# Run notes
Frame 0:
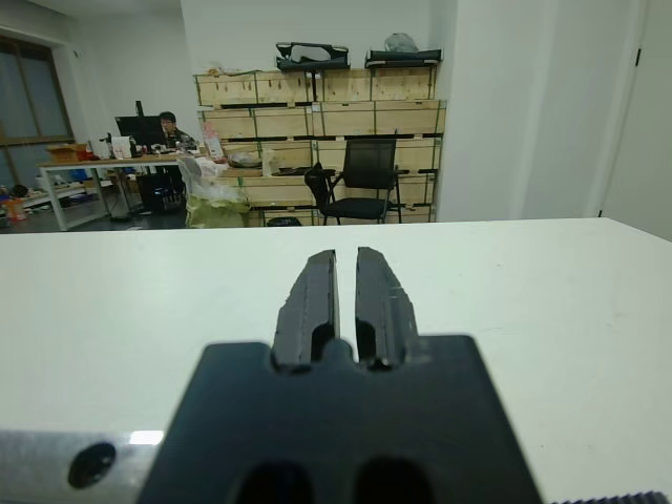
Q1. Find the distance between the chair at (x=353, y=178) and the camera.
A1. 2.49 metres

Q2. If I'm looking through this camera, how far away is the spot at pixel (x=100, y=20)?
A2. 3.46 metres

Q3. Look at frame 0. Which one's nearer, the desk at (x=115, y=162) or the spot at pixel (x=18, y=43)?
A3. The desk at (x=115, y=162)

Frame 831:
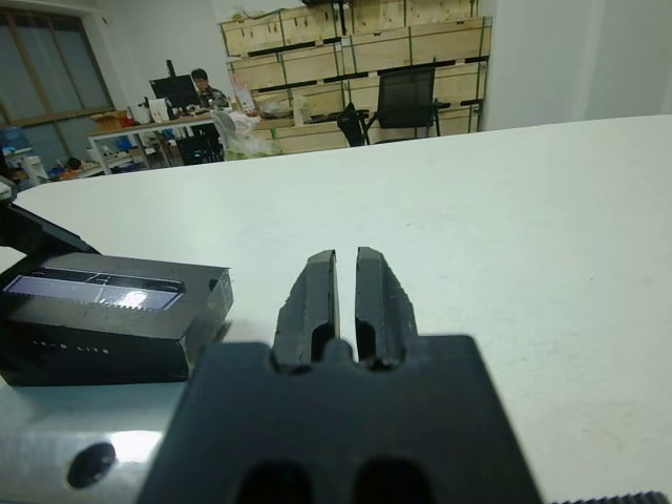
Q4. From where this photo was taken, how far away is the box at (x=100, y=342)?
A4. 0.14 metres

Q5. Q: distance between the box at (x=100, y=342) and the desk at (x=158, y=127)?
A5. 3.54 metres

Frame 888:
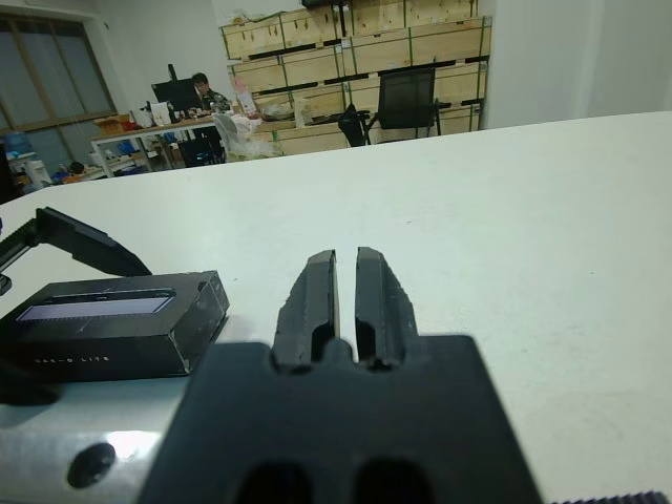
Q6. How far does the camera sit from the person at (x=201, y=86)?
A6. 3.26 metres

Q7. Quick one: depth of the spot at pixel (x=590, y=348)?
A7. 0.14 metres

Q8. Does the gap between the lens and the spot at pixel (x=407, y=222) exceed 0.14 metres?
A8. Yes

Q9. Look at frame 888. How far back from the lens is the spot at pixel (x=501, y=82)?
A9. 2.18 metres

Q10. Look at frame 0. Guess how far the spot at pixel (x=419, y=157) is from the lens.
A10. 2.61 metres

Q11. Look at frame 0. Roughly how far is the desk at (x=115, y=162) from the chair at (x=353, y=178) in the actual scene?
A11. 2.22 metres

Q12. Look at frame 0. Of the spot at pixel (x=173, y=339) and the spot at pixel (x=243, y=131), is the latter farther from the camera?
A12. Yes

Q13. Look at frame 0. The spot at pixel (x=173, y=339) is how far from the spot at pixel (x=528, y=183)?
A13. 2.65 metres

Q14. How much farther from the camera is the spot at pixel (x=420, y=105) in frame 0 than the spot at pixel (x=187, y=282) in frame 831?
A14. 2.32 metres

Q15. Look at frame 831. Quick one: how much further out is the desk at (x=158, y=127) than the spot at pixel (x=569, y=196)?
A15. 2.65 metres

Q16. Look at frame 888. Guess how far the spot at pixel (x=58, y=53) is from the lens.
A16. 3.65 metres

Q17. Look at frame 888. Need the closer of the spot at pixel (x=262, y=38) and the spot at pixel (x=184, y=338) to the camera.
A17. The spot at pixel (x=184, y=338)

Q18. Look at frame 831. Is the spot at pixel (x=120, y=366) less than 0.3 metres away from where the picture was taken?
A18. Yes

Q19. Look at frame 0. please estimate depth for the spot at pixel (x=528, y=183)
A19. 2.35 metres

